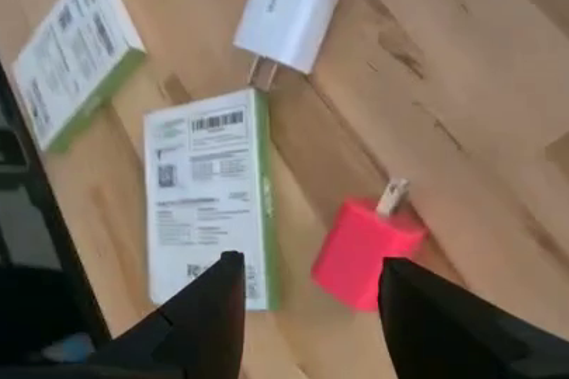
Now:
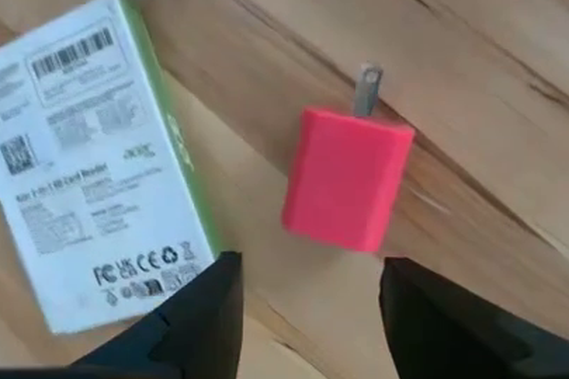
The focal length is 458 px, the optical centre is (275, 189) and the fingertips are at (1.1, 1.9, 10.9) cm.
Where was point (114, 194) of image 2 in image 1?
[215, 219]
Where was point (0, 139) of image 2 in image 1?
[160, 163]
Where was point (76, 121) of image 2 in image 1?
[207, 165]
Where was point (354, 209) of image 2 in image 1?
[357, 278]
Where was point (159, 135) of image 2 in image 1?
[254, 189]
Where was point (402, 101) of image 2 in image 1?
[425, 210]
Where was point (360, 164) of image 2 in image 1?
[367, 246]
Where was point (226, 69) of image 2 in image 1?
[312, 156]
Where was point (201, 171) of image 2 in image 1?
[276, 221]
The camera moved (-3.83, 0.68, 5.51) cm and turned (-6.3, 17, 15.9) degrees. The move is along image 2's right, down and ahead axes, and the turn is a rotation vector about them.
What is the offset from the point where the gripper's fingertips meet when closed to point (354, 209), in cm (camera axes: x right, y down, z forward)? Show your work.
Same point in image 1: (357, 278)
Lens distortion: small
With the camera's turn undone = (357, 278) rotated by (6.3, -17, -15.9) degrees = (235, 220)
Parallax in x = 235 - 354 = -119 px
Pixels from centre = 235 - 275 = -40 px
Depth = (focal length * move right - pixels from centre * move ahead) / parallax = (458 * (-3.83) - (-40) * 5.51) / (-119) = (-1754.14 - (-220.4)) / (-119) = -1533.74 / (-119) = 12.9 cm
Right of the camera = (x - centre x) * depth / focal length = (354 - 275) * 12.9 / 458 = 2.2 cm
Down from the camera = (y - centre y) * depth / focal length = (209 - 189) * 12.9 / 458 = 0.6 cm
Offset = (right, down, depth) - fingertips = (2.2, 0.6, 12.9) - (1.1, 1.9, 10.9) = (1.1, -1.3, 2.0) cm
Between the fingers? no
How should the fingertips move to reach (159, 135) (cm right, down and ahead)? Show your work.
Same point in image 1: (254, 189)
Lens distortion: small
With the camera's turn undone = (254, 189) rotated by (6.3, -17, -15.9) degrees = (106, 163)
Parallax in x = 106 - 159 = -53 px
Pixels from centre = 106 - 275 = -169 px
Depth = (focal length * move right - pixels from centre * move ahead) / parallax = (458 * (-3.83) - (-169) * 5.51) / (-53) = (-1754.14 - (-931.19)) / (-53) = -822.95 / (-53) = 15.5 cm
Right of the camera = (x - centre x) * depth / focal length = (159 - 275) * 15.5 / 458 = -3.9 cm
Down from the camera = (y - centre y) * depth / focal length = (135 - 189) * 15.5 / 458 = -1.8 cm
Offset = (right, down, depth) - fingertips = (-3.9, -1.8, 15.5) - (1.1, 1.9, 10.9) = (-5.0, -3.7, 4.6) cm
Between the fingers? no
